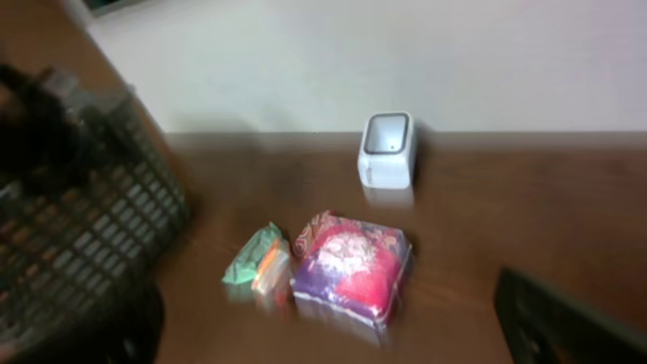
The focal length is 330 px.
<question>how far in front of the tool tip is the pale green packet @ (241, 269), along the approach
Report lengths in cm.</question>
<answer>~33.1 centimeters</answer>
<question>How far do I shift left or right to line up with the pale green packet @ (241, 269)? Report lengths in cm.</question>
<answer>Left: 12.5 centimeters</answer>
